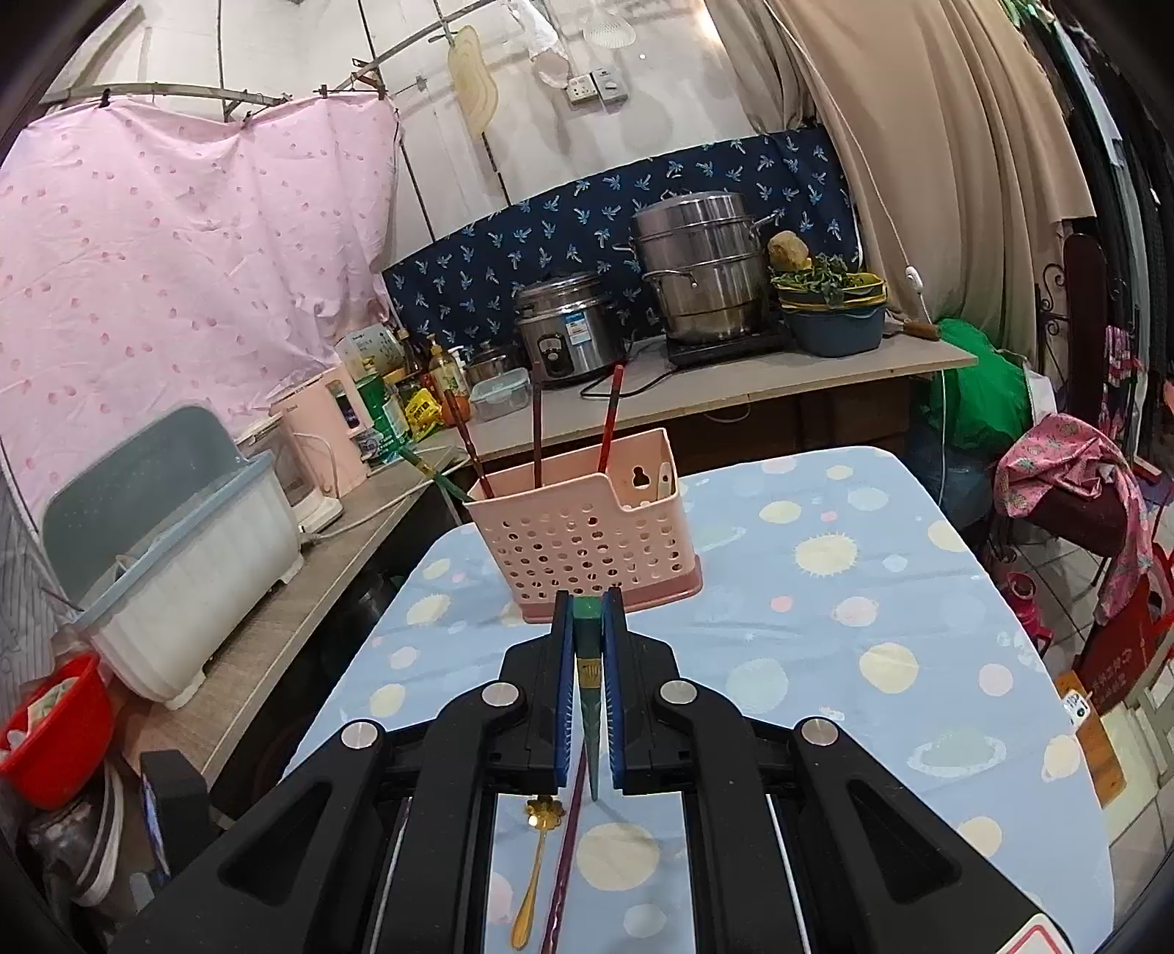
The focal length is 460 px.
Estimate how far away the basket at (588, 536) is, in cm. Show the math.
Real span ≈ 18.1 cm
Edge pixels: (495, 560), (683, 509)
Apparent span = sqrt((683 - 495)^2 + (560 - 509)^2) = 195 px
Depth = focal length * real span / apparent span = 460 * 18.1 / 195 = 42.7 cm
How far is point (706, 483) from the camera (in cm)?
57.7
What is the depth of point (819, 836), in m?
0.043
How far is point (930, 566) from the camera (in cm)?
32.1
